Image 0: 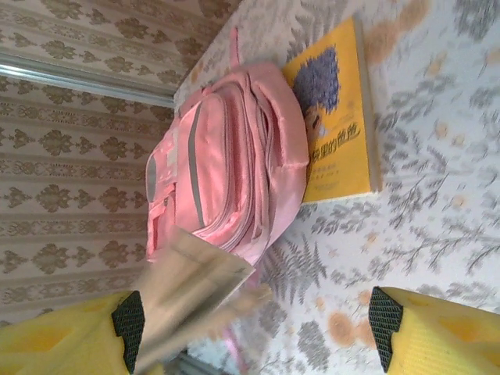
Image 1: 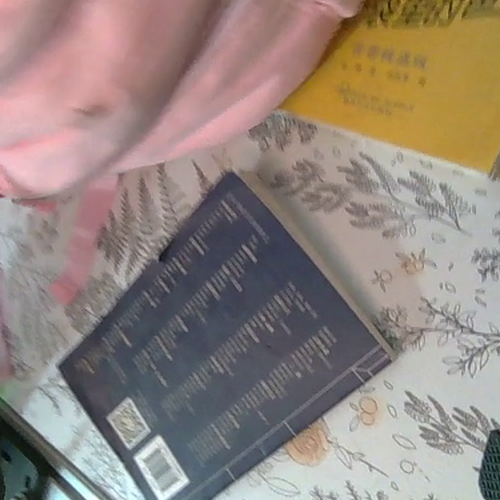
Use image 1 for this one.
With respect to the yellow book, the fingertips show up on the left side of the frame.
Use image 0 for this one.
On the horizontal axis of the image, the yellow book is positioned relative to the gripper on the right.
